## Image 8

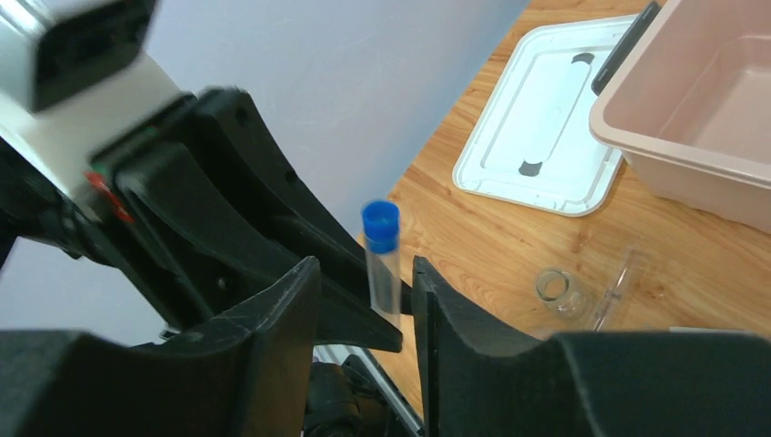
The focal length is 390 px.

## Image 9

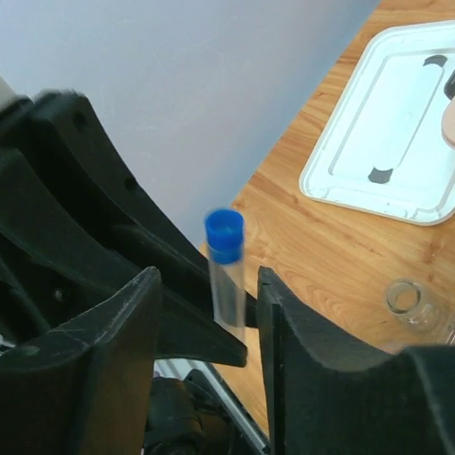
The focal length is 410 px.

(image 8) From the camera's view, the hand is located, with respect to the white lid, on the left.
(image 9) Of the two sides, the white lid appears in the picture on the right.
